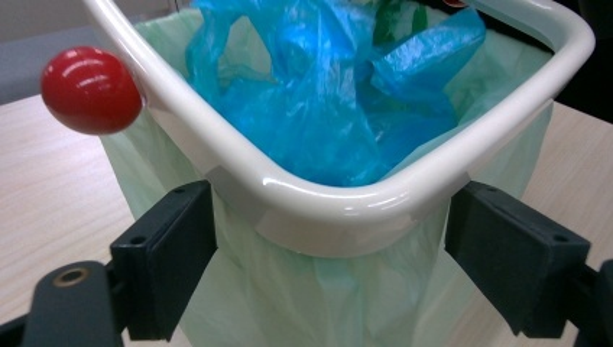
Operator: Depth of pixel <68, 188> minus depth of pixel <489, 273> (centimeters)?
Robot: About 18.6 centimeters.
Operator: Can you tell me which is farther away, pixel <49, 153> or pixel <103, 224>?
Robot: Pixel <49, 153>.
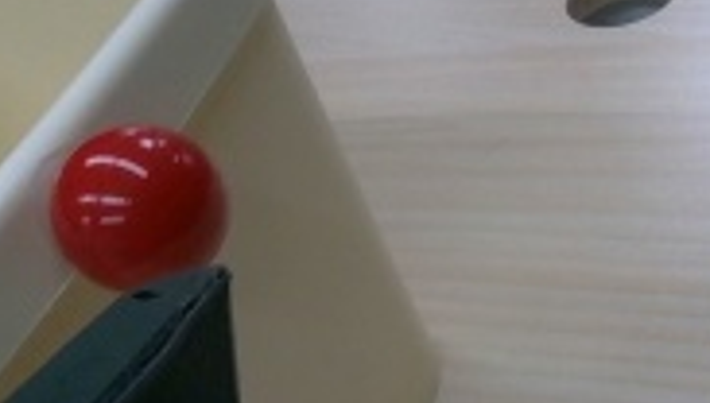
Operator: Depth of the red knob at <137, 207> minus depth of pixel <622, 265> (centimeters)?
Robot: About -13.8 centimeters.
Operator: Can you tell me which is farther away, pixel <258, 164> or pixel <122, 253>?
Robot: Pixel <258, 164>.
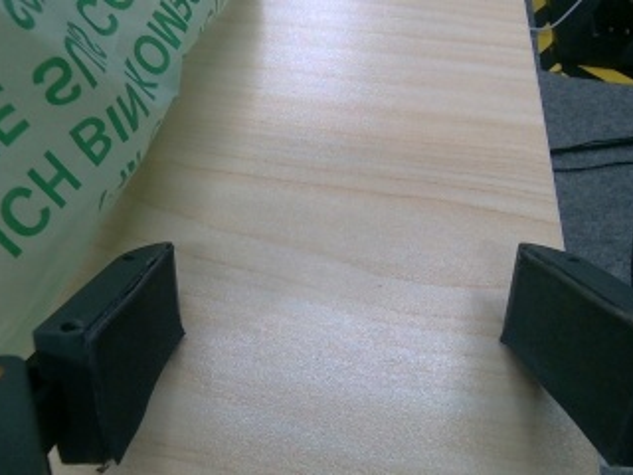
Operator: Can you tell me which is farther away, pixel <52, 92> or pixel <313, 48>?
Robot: Pixel <313, 48>.
